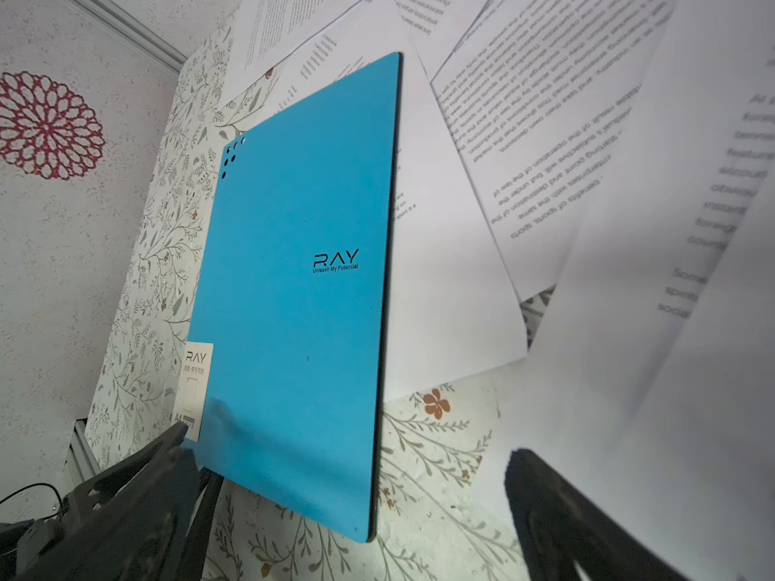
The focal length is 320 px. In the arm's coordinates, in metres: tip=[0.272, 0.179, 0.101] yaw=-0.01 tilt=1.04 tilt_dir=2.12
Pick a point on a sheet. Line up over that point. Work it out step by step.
Sheet: at (538, 83)
Spot straight below the gripper: (471, 443)
Gap right in the picture ≈ 0.061 m
Gap up in the picture ≈ 0.165 m
Picture right, in the arm's axes = (cos(yaw), sin(yaw)) = (cos(-0.01), sin(-0.01)) = (1.000, -0.010)
Picture up, in the arm's axes = (-sin(yaw), cos(yaw)) = (0.010, 1.000)
Move = gap right · picture right + gap up · picture up = 0.061 · (1.000, -0.010) + 0.165 · (0.010, 1.000) = (0.063, 0.164) m
Goal = tip + move = (0.272, 0.179) + (0.063, 0.164) = (0.335, 0.343) m
Length of the move = √(0.063² + 0.164²) = 0.176 m
Lined up before the move (within 0.02 m)? 0.176 ≥ 0.02, so no
